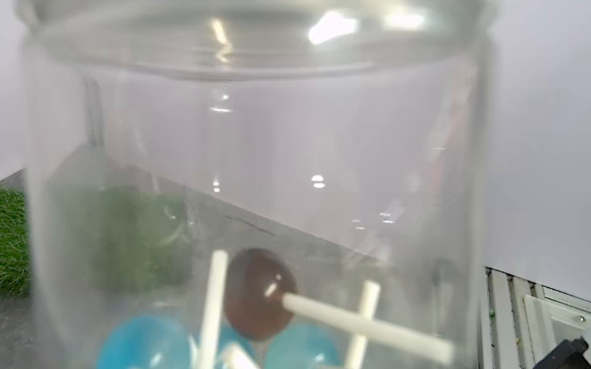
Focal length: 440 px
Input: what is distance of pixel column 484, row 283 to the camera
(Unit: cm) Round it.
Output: 67 cm.
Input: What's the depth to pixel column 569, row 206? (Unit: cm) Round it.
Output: 65 cm.
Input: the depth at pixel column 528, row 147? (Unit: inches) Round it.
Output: 25 in.
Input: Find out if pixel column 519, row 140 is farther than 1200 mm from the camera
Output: No.
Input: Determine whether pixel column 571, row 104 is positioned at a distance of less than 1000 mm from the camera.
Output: Yes.
